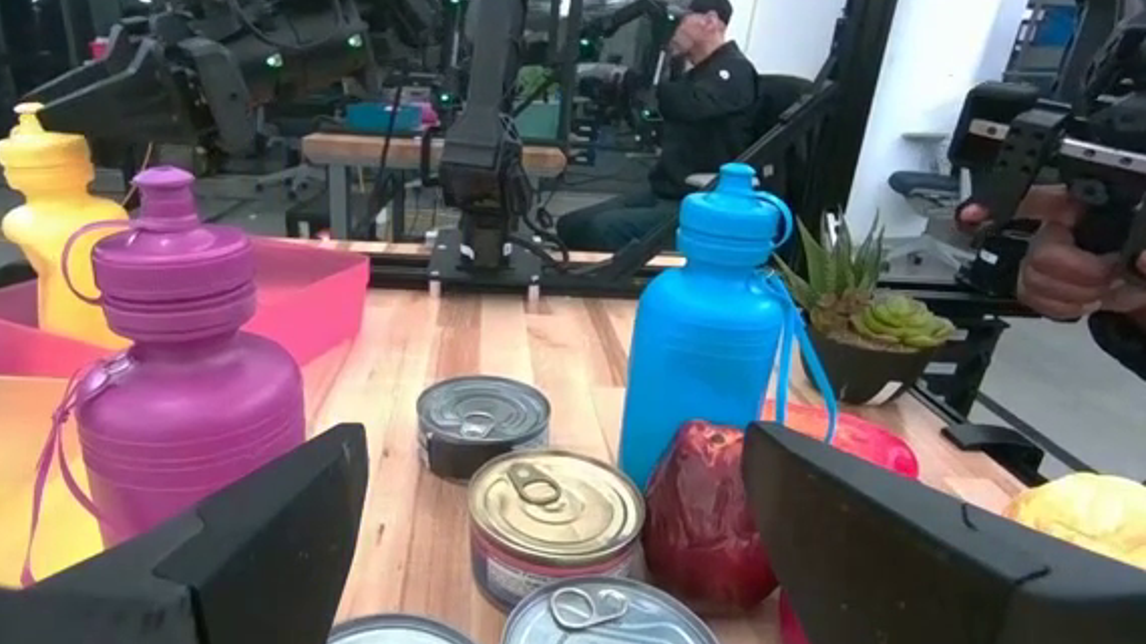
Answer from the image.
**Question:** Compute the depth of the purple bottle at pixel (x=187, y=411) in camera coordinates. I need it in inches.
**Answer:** 7.8 in

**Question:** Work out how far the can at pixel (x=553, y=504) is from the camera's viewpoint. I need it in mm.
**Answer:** 318 mm

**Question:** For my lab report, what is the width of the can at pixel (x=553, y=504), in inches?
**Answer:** 3.1 in

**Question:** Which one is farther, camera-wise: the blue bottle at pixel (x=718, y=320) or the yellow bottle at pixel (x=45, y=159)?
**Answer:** the yellow bottle

